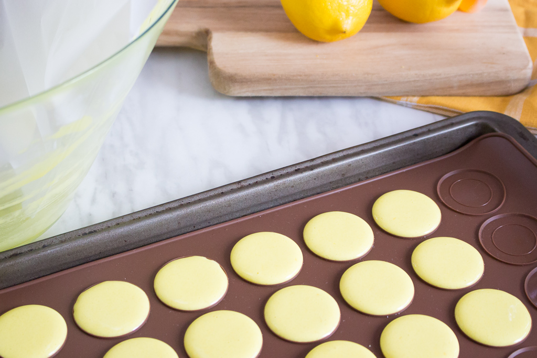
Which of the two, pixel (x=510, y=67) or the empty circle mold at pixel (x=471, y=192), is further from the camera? pixel (x=510, y=67)
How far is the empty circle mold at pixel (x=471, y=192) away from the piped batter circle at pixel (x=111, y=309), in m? 0.216m
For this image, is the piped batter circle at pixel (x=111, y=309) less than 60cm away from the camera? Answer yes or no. yes
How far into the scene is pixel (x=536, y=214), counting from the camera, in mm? 425mm
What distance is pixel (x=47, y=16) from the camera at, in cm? 41.8cm
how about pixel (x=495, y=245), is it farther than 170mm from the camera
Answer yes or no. yes
